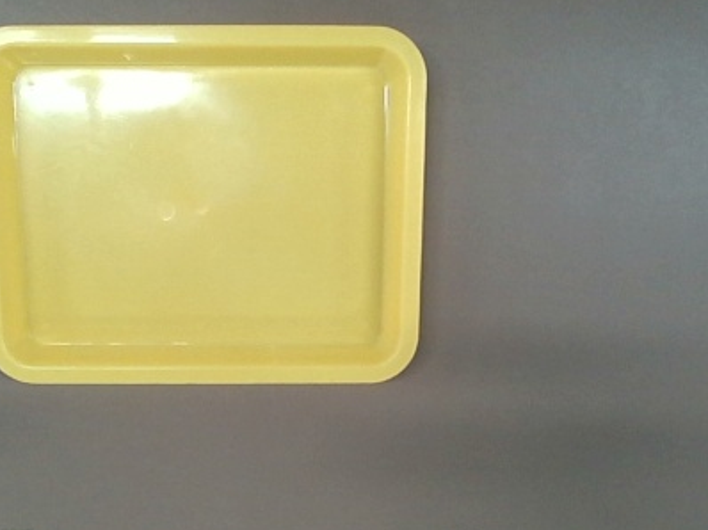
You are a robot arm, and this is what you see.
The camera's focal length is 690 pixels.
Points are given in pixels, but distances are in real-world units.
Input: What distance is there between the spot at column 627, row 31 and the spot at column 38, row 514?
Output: approx 607 millimeters
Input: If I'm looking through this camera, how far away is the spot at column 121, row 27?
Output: Around 485 millimeters.
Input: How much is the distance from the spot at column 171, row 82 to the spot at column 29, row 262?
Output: About 179 millimeters.
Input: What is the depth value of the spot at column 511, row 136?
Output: I'd say 548 millimeters.
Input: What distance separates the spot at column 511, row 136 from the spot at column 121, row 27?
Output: My estimate is 301 millimeters.
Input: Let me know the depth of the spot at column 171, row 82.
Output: The spot at column 171, row 82 sits about 517 millimeters away.
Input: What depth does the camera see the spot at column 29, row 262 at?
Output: Close to 521 millimeters.
